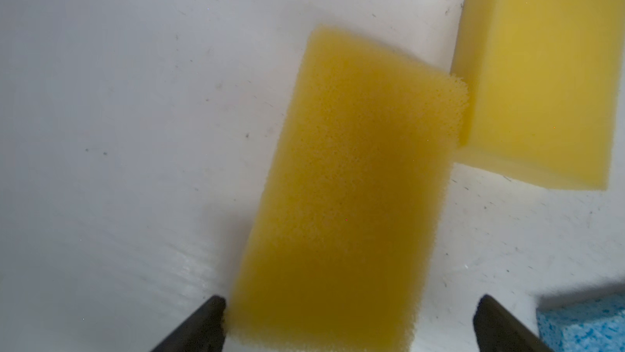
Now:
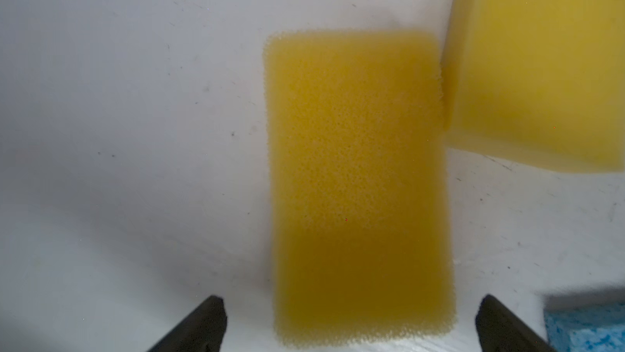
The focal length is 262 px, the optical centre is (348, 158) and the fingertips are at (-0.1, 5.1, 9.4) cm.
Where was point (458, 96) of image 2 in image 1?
[477, 113]
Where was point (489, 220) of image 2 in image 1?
[492, 227]
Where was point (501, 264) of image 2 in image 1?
[501, 268]
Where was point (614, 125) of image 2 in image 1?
[601, 148]
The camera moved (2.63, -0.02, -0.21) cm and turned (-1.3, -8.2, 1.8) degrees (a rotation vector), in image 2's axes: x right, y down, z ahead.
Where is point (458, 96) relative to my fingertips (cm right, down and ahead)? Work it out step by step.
Match in image 1: (477, 113)
Lens distortion: small
Corrected for the turn = (477, 113) rotated by (1.3, 8.2, -1.8) degrees = (526, 98)
Parallax in x = 526 - 458 = 68 px
Pixels from centre = 526 - 348 = 178 px
Depth = (focal length * move right - pixels from centre * move ahead) / parallax = (262 * 2.63 - 178 * (-0.21)) / 68 = (689.06 - (-37.38)) / 68 = 726.44 / 68 = 10.7 cm
Right of the camera ≈ 4.5 cm
Down from the camera ≈ -2.3 cm
Offset = (right, down, depth) - fingertips = (4.5, -2.3, 10.7) - (-0.1, 5.1, 9.4) = (4.6, -7.4, 1.3) cm
Between the fingers? no
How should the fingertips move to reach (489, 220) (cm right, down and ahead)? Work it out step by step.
Match in image 1: (492, 227)
Lens distortion: small
Corrected for the turn = (492, 227) rotated by (1.3, 8.2, -1.8) degrees = (547, 221)
Parallax in x = 547 - 489 = 58 px
Pixels from centre = 547 - 348 = 199 px
Depth = (focal length * move right - pixels from centre * move ahead) / parallax = (262 * 2.63 - 199 * (-0.21)) / 58 = (689.06 - (-41.79)) / 58 = 730.85 / 58 = 12.6 cm
Right of the camera ≈ 6.8 cm
Down from the camera ≈ 2.8 cm
Offset = (right, down, depth) - fingertips = (6.8, 2.8, 12.6) - (-0.1, 5.1, 9.4) = (6.9, -2.3, 3.2) cm
Between the fingers? no
